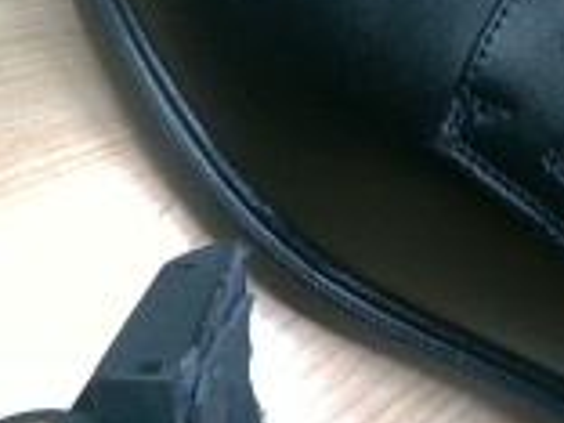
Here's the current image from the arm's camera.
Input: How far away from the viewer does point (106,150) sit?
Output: The depth of point (106,150) is 188 millimeters.
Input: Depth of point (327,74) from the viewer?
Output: Point (327,74) sits 153 millimeters from the camera.
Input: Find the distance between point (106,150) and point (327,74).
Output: Going straight from point (106,150) to point (327,74) covers 61 millimeters.
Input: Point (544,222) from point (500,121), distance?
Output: Point (544,222) and point (500,121) sit about 19 millimeters from each other.
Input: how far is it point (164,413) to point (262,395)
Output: Point (164,413) and point (262,395) sit about 96 millimeters from each other.
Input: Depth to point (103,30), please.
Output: The camera depth at point (103,30) is 186 millimeters.
